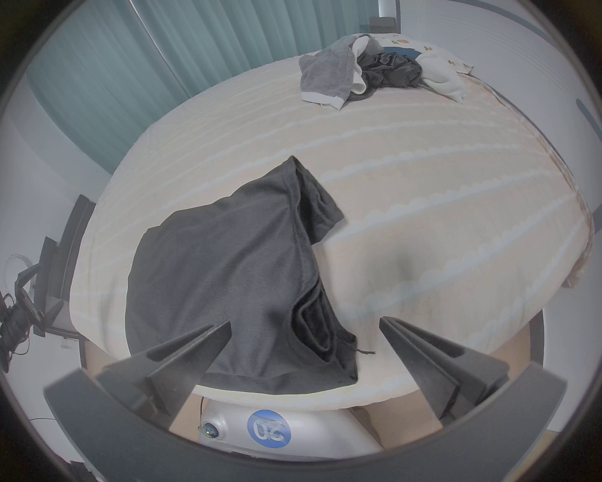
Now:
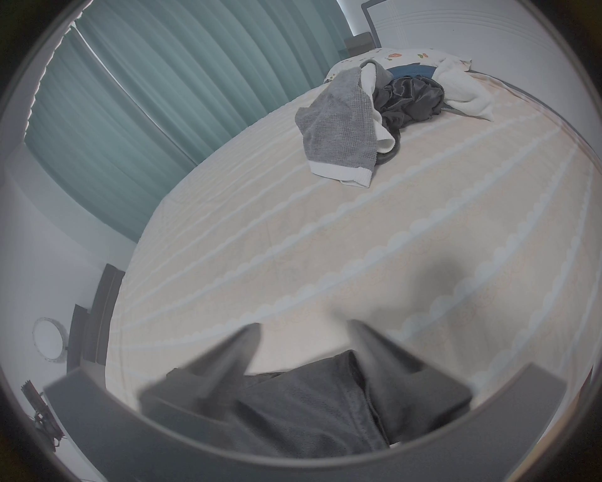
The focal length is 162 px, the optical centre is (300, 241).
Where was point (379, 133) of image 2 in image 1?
[356, 79]
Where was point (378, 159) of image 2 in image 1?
[351, 96]
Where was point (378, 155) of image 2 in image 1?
[351, 93]
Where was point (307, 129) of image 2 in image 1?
[306, 68]
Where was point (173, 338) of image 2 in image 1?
[155, 209]
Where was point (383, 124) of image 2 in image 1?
[362, 77]
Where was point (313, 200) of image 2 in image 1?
[298, 112]
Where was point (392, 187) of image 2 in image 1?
[355, 111]
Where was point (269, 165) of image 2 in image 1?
[268, 94]
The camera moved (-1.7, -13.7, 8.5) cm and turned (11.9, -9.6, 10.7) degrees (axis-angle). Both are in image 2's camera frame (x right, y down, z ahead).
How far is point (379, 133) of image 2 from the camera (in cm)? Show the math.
Match in image 1: (356, 79)
Lens distortion: too large to triangulate
Depth ~ 19.0 cm
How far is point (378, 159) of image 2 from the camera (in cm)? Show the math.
Match in image 1: (351, 96)
Lens distortion: too large to triangulate
Depth ~ 21.4 cm
